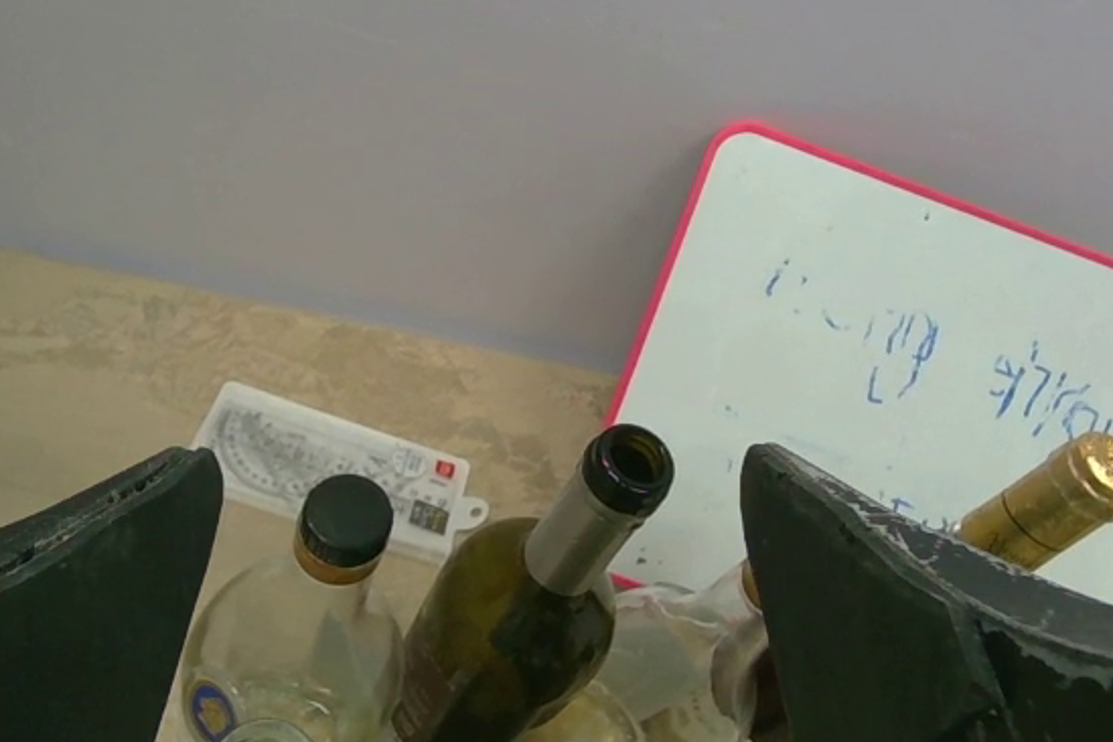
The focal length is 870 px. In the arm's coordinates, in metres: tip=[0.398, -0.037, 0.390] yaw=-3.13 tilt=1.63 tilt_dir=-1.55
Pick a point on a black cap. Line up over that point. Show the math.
Black cap: pixel (345, 511)
Spot straight below the gripper: below the image
Offset right in the image ~ -0.011 m
Offset up in the image ~ 0.063 m
Image right, in the arm's axes = (cos(yaw), sin(yaw)) = (cos(-3.13), sin(-3.13)) = (-1.000, -0.012)
Image up, in the arm's axes = (-sin(yaw), cos(yaw)) = (0.012, -1.000)
Move = offset right * image right + offset up * image up = -0.011 * (-1.000, -0.012) + 0.063 * (0.012, -1.000) = (0.012, -0.063) m
Goal = tip + move = (0.398, -0.037) + (0.012, -0.063) = (0.410, -0.100) m
Distance to move = sqrt(0.012**2 + (-0.063)**2) = 0.064 m
Lined up to begin with (within 0.02 m)? 0.064 >= 0.02, so no
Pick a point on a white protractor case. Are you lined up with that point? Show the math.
White protractor case: pixel (284, 447)
Spot straight below the gripper: below the image
Offset right in the image ~ -0.037 m
Offset up in the image ~ 0.260 m
Image right, in the arm's axes = (cos(yaw), sin(yaw)) = (cos(-3.13), sin(-3.13)) = (-1.000, -0.012)
Image up, in the arm's axes = (-sin(yaw), cos(yaw)) = (0.012, -1.000)
Move = offset right * image right + offset up * image up = -0.037 * (-1.000, -0.012) + 0.260 * (0.012, -1.000) = (0.040, -0.260) m
Goal = tip + move = (0.398, -0.037) + (0.040, -0.260) = (0.438, -0.297) m
Distance to move = sqrt(0.040**2 + (-0.260)**2) = 0.263 m
Lined up (within 0.02 m)? 0.263 >= 0.02, so no
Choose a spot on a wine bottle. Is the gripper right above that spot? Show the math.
Wine bottle: pixel (505, 645)
Spot straight below the gripper: below the image
Offset right in the image ~ 0.059 m
Offset up in the image ~ 0.057 m
Image right, in the arm's axes = (cos(yaw), sin(yaw)) = (cos(-3.13), sin(-3.13)) = (-1.000, -0.012)
Image up, in the arm's axes = (-sin(yaw), cos(yaw)) = (0.012, -1.000)
Move = offset right * image right + offset up * image up = 0.059 * (-1.000, -0.012) + 0.057 * (0.012, -1.000) = (-0.058, -0.058) m
Goal = tip + move = (0.398, -0.037) + (-0.058, -0.058) = (0.340, -0.095) m
Distance to move = sqrt((-0.058)**2 + (-0.058)**2) = 0.082 m
Lined up (within 0.02 m)? 0.082 >= 0.02, so no
